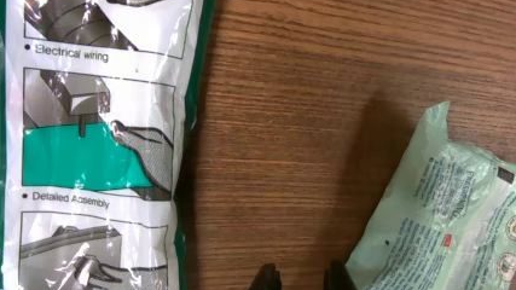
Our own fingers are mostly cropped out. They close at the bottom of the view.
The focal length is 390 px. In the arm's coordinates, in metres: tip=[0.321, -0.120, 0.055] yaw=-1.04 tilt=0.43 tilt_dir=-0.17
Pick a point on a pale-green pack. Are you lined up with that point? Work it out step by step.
Pale-green pack: pixel (433, 260)
Where the gripper would land: (254, 207)
Error right in the picture ≈ 0.067 m
Error up in the picture ≈ -0.018 m
Picture right, in the arm's axes = (cos(yaw), sin(yaw)) = (cos(-1.04), sin(-1.04)) = (0.506, -0.862)
Picture up, in the arm's axes = (-sin(yaw), cos(yaw)) = (0.862, 0.506)
Move = error right × picture right + error up × picture up = 0.067 × (0.506, -0.862) + (-0.018) × (0.862, 0.506) = (0.018, -0.067) m
New position = tip + move = (0.321, -0.120) + (0.018, -0.067) = (0.339, -0.187) m
Length of the move = √(0.018² + (-0.067)²) = 0.069 m
Lined up (within 0.02 m)? 0.069 ≥ 0.02, so no
